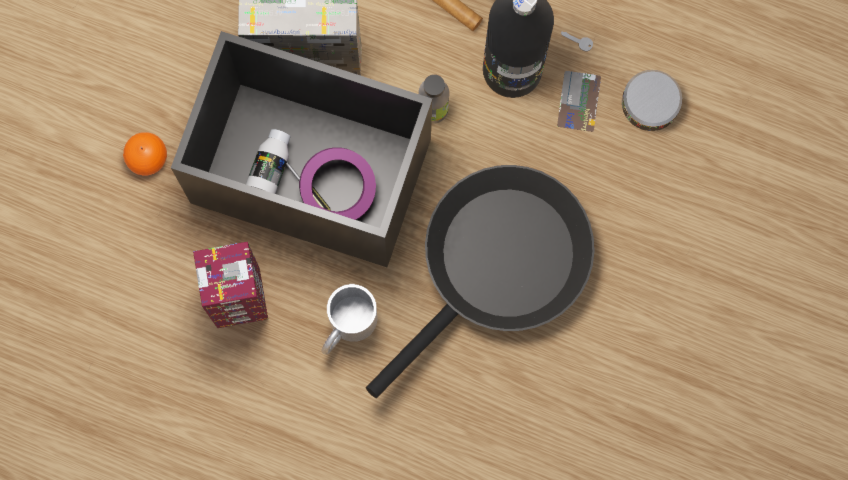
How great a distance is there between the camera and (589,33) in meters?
2.717

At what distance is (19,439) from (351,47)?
72.3cm

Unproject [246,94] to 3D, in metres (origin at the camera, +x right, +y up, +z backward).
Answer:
(-0.259, 0.213, -2.693)

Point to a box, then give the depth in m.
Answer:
[306,29], 2.488 m

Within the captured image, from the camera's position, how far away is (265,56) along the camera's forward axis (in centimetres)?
249.8

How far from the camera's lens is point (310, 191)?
8.570 feet

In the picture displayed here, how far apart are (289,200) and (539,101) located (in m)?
0.456

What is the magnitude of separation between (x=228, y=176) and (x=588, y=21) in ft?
1.891

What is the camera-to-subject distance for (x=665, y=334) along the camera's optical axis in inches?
103.55

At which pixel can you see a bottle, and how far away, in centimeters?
(437, 96), 257.4 centimeters

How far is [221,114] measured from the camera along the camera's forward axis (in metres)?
2.624

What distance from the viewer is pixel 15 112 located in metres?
2.689

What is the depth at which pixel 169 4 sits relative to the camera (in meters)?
2.722

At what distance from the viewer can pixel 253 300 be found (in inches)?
96.93

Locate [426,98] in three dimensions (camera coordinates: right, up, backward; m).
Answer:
(0.003, 0.189, -2.469)

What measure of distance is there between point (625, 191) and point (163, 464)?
767 millimetres
